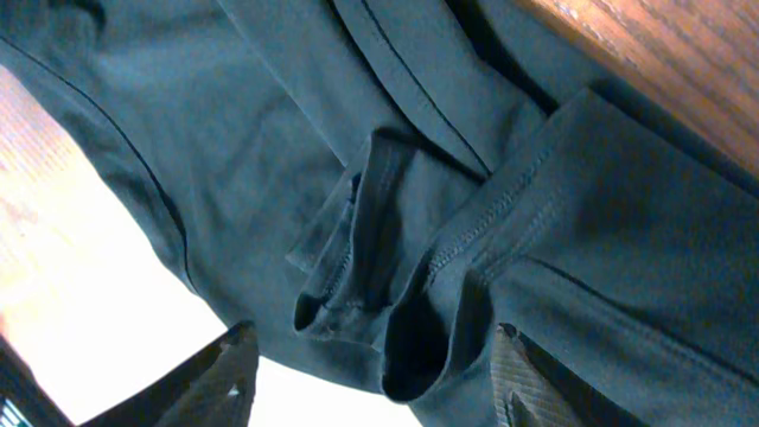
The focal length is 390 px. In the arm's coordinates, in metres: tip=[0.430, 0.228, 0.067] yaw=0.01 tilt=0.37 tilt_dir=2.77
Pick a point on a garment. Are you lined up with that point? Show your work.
Garment: at (394, 177)
Spot straight below the gripper: (426, 266)
Gap right in the image ≈ -0.015 m
Gap up in the image ≈ 0.032 m
Image right, in the arm's axes = (cos(yaw), sin(yaw)) = (cos(0.01), sin(0.01)) = (1.000, 0.010)
Image up, in the arm's axes = (-sin(yaw), cos(yaw)) = (-0.010, 1.000)
Move = gap right × image right + gap up × image up = -0.015 × (1.000, 0.010) + 0.032 × (-0.010, 1.000) = (-0.015, 0.032) m
Goal = tip + move = (0.430, 0.228) + (-0.015, 0.032) = (0.415, 0.260) m
Length of the move = √((-0.015)² + 0.032²) = 0.035 m
Lined up (within 0.02 m)? 0.035 ≥ 0.02, so no
